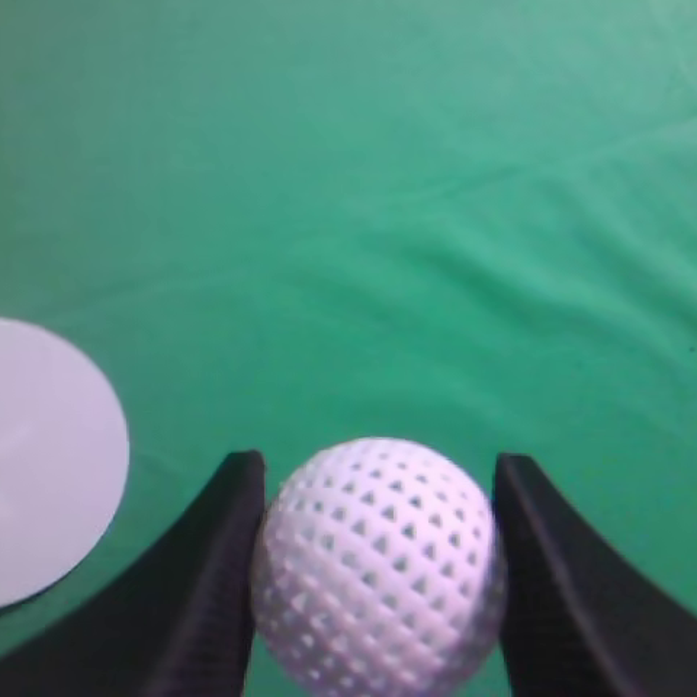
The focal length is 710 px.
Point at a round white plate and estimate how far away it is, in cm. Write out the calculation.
Pixel: (0, 462)
Opposite edges: (17, 321), (17, 601)
Span in pixels = 601 - 321 = 280 px
Actual span ≈ 11.2 cm
Depth = focal length × actual span / span in pixels = 710 × 11.2 / 280 = 28.4 cm
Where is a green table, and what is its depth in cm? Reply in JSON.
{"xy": [487, 218], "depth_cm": 32.9}
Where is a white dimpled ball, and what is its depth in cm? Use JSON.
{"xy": [378, 562], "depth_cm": 8.8}
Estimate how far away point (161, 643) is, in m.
0.07
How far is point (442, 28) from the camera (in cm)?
33.8
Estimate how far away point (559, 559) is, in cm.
8.5
